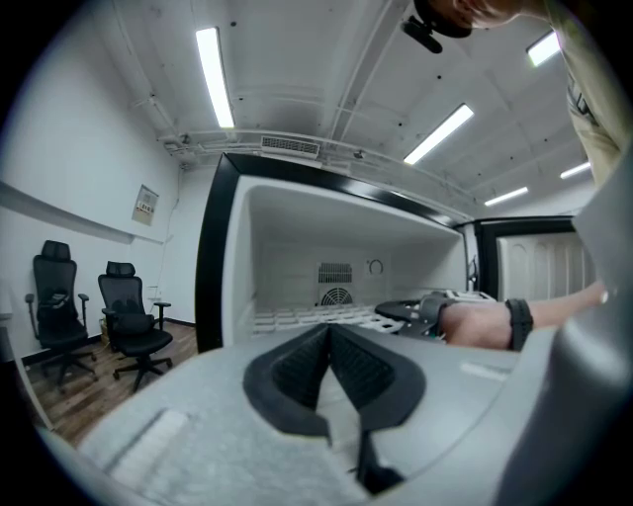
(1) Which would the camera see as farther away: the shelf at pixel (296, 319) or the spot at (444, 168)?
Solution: the spot at (444, 168)
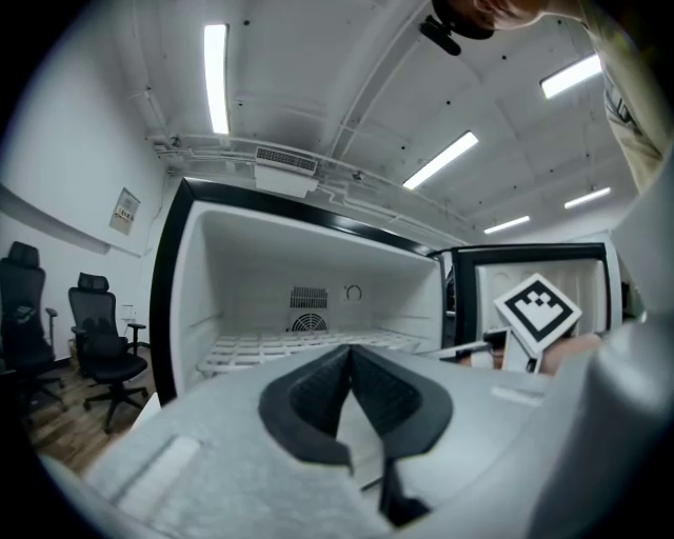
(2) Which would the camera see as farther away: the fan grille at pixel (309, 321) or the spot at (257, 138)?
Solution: the spot at (257, 138)
